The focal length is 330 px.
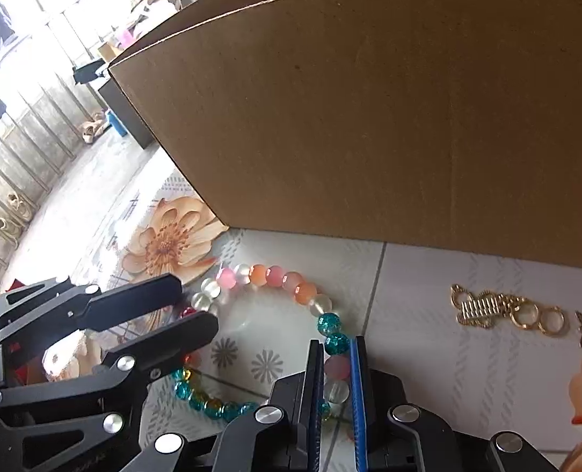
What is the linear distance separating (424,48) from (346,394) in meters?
0.115

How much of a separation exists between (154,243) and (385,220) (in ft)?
0.488

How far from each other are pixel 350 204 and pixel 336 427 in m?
0.086

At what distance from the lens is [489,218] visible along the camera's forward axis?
102mm

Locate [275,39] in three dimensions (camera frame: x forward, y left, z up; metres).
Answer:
(0.076, 0.006, 0.052)

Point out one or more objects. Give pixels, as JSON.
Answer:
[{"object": "gold chain", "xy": [505, 313]}]

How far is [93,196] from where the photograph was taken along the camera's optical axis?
138.7 centimetres

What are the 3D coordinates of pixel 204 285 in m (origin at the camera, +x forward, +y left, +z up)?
(0.166, 0.045, -0.025)

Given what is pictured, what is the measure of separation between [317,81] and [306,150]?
0.030m

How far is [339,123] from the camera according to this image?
94mm

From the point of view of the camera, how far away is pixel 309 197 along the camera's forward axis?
0.135m

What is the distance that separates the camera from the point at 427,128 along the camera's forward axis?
83mm

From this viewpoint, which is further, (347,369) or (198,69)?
(347,369)

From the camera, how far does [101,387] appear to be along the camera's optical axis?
9.2 cm

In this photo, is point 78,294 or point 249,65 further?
point 78,294

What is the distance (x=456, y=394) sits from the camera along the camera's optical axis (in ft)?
0.317

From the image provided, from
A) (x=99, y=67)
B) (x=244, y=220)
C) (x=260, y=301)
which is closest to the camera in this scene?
(x=260, y=301)

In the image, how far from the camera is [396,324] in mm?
122
